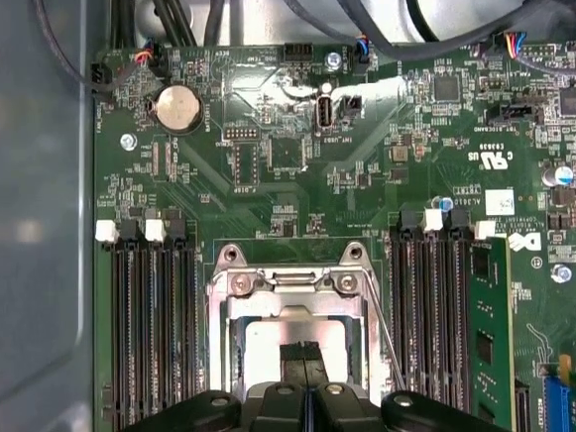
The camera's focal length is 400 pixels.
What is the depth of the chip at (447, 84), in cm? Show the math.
True span ≈ 1.2 cm
Endpoints: (447, 75), (447, 101)
Apparent span = 101 - 75 = 26 px
Distance = focal length * true span / apparent span = 400 * 1.2 / 26 = 18.5 cm
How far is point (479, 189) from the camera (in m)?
0.18
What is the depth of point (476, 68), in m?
0.18
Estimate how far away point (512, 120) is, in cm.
17.6
